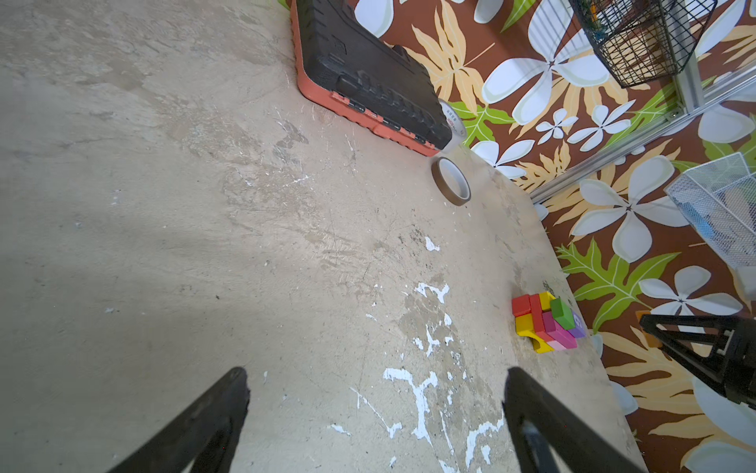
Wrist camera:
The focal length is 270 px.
**Question:** What's the spacing between the jaw tips and the yellow block seen at x=523, y=322?
**Answer:** About 41 cm

**Question:** What's the spacing between the jaw tips and the magenta block seen at x=555, y=330?
**Answer:** About 39 cm

